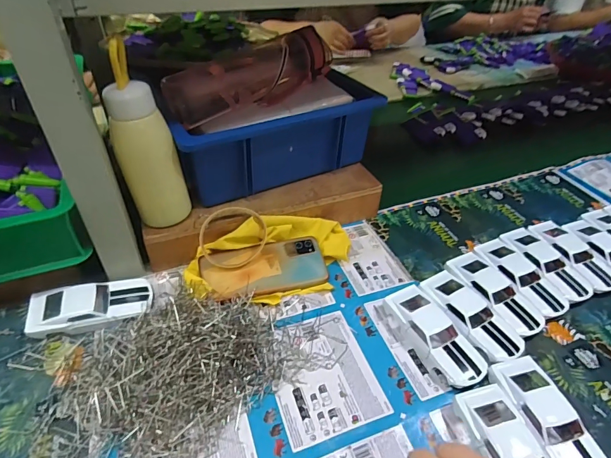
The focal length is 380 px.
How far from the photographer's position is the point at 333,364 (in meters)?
0.424

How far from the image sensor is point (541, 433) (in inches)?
13.91

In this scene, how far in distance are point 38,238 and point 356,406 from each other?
1.231ft

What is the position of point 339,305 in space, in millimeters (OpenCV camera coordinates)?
(44, 98, 487)

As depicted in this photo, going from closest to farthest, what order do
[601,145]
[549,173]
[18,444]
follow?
[18,444]
[549,173]
[601,145]

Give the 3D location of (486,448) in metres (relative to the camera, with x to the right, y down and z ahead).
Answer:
(0.164, 0.199, 0.343)

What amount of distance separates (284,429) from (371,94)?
0.459 meters

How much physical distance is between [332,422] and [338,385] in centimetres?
3.8

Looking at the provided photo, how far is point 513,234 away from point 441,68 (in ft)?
2.717

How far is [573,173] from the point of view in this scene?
765 mm

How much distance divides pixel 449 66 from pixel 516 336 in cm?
100.9

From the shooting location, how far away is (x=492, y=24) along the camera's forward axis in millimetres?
1502

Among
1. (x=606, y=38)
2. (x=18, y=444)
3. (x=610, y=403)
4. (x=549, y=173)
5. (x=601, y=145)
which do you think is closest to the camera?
(x=18, y=444)

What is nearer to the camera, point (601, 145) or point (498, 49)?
point (601, 145)

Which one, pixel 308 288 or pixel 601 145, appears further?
pixel 601 145

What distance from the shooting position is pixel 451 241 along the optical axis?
59.1cm

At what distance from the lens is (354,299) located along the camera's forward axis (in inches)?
19.54

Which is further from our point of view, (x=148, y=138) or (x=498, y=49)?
(x=498, y=49)

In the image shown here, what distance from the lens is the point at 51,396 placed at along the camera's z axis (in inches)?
15.27

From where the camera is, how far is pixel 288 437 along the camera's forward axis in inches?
14.50

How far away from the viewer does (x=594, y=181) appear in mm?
749

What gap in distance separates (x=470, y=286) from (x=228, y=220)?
33.0cm

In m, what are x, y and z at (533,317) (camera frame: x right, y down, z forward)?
(0.280, 0.109, 0.467)
